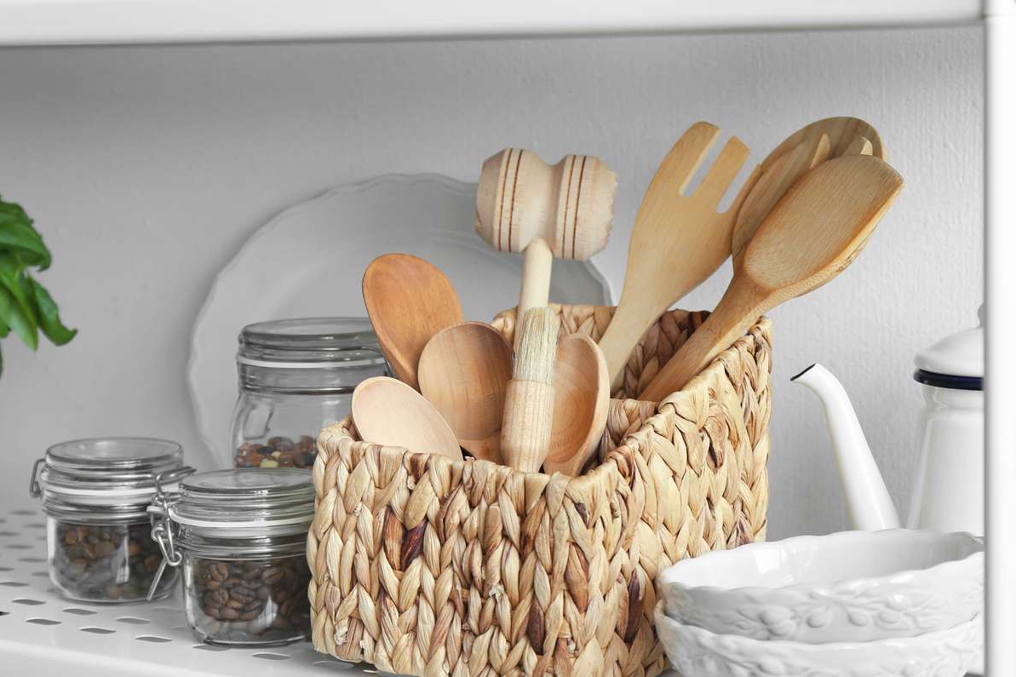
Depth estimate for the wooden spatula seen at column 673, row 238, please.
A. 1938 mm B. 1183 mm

B. 1183 mm

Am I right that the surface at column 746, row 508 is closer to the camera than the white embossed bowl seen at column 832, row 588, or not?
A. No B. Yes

A. No

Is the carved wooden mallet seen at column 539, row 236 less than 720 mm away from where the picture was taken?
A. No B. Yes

A. No

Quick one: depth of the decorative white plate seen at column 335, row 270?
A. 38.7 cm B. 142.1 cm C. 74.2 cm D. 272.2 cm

B. 142.1 cm

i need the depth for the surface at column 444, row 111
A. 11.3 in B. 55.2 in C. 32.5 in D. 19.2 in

B. 55.2 in

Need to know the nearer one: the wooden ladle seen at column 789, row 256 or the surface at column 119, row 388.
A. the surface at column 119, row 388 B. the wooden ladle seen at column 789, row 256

B. the wooden ladle seen at column 789, row 256

